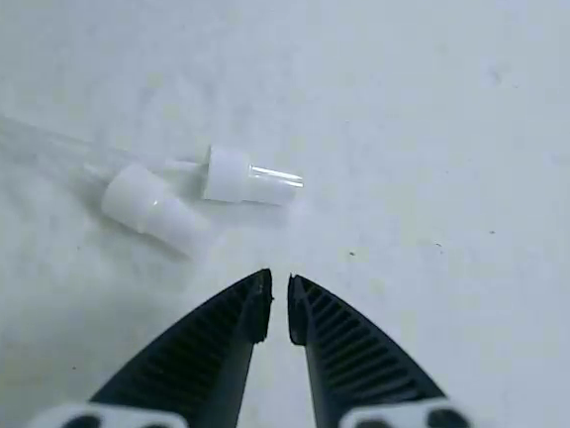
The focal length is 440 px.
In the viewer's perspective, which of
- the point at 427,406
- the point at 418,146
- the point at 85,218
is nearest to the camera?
the point at 427,406

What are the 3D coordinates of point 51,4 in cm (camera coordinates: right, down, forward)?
(-12.7, -11.4, 24.7)

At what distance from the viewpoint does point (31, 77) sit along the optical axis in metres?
0.225

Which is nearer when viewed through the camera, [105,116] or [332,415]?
[332,415]

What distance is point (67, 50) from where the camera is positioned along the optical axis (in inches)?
9.33

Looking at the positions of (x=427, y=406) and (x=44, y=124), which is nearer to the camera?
(x=427, y=406)

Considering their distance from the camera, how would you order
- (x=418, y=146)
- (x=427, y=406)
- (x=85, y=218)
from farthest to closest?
1. (x=418, y=146)
2. (x=85, y=218)
3. (x=427, y=406)

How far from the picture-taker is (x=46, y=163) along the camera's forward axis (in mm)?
209

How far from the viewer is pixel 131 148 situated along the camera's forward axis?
221mm

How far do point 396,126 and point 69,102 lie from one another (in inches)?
6.99

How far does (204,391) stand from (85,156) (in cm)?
16.1

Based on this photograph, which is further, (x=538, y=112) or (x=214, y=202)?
(x=538, y=112)

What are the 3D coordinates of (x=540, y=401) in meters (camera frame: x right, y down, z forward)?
(0.126, 0.092, 0.215)

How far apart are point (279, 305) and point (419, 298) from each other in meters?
0.070

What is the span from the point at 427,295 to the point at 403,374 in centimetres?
14.0

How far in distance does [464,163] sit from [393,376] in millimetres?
204

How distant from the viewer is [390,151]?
25.6cm

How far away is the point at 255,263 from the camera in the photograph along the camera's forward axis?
21.2cm

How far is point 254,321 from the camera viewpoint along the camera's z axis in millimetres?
126

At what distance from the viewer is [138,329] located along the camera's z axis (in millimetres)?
188

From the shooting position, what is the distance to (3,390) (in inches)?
6.53

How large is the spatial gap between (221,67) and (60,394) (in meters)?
0.179

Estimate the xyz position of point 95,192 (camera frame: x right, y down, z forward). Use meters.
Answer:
(-0.087, -0.010, 0.208)
